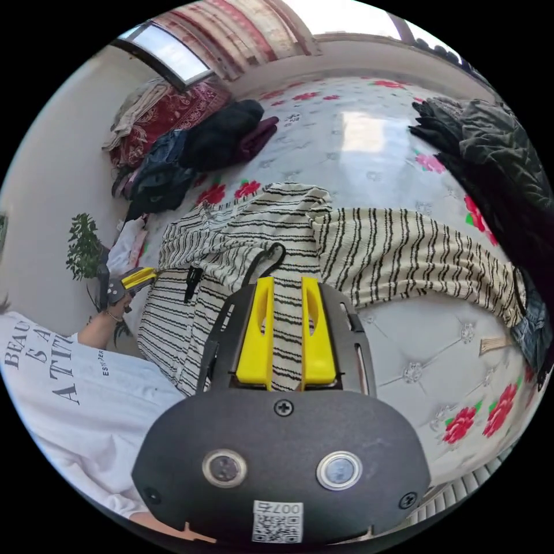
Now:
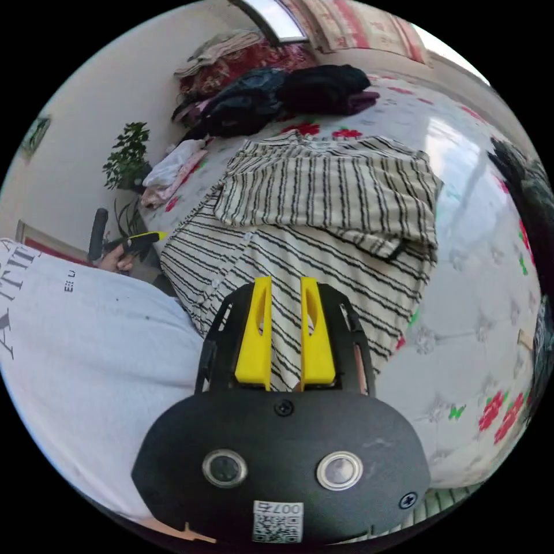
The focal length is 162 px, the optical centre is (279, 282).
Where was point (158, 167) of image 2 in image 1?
[111, 256]
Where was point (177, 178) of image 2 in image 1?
[130, 264]
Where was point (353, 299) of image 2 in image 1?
hidden
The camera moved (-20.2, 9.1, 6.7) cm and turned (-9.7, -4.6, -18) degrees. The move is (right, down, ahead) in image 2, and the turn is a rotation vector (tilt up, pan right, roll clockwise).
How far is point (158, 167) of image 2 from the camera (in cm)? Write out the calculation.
Same point in image 1: (111, 256)
Lens distortion: too large to triangulate
Depth ≈ 71.5 cm
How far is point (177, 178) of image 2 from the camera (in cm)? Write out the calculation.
Same point in image 1: (130, 264)
Lens distortion: too large to triangulate
Depth ≈ 74.3 cm
